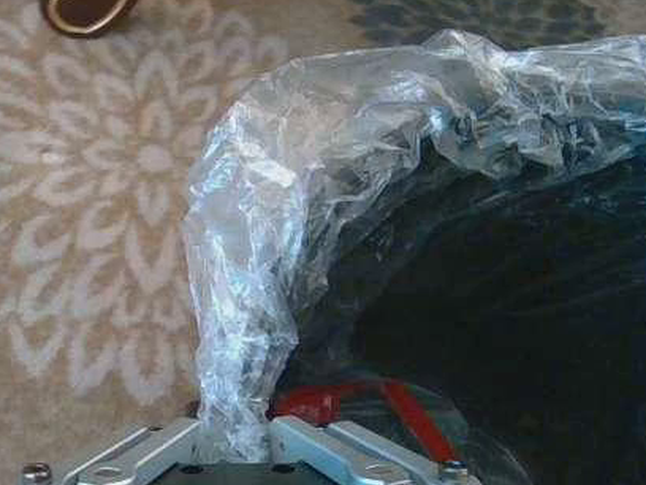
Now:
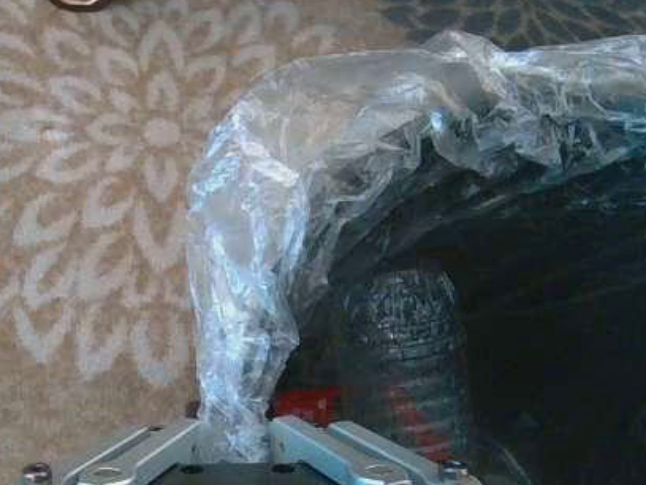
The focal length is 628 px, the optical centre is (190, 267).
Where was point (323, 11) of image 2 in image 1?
[311, 47]
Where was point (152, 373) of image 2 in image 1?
[140, 390]
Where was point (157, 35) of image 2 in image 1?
[153, 64]
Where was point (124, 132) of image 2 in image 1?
[118, 157]
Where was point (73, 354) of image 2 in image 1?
[65, 369]
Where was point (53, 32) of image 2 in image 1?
[52, 58]
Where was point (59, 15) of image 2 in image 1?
[59, 41]
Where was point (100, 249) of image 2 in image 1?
[93, 269]
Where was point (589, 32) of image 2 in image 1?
hidden
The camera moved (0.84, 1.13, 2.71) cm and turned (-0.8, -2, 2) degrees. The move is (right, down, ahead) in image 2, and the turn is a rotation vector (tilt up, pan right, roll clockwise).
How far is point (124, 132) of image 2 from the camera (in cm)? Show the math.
In image 1: (118, 157)
Lens distortion: small
With the camera's turn undone = (118, 157) rotated by (0.8, 2, -2) degrees = (136, 151)
Disparity in y = 151 - 132 = 19 px
Pixels from centre = 151 - 267 = -116 px
Depth = (focal length × move down - pixels from centre × move ahead) / disparity = (628 × 1.13 - (-116) × 2.71) / 19 = (709.64 - (-314.36)) / 19 = 1024 / 19 = 53.9 cm
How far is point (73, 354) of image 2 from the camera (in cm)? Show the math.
In image 1: (65, 369)
Lens distortion: small
With the camera's turn undone = (65, 369) rotated by (0.8, 2, -2) degrees = (91, 363)
Disparity in x = 91 - 73 = 18 px
Pixels from centre = 91 - 190 = -99 px
Depth = (focal length × move right - pixels from centre × move ahead) / disparity = (628 × 0.84 - (-99) × 2.71) / 18 = (527.52 - (-268.29)) / 18 = 795.81 / 18 = 44.2 cm
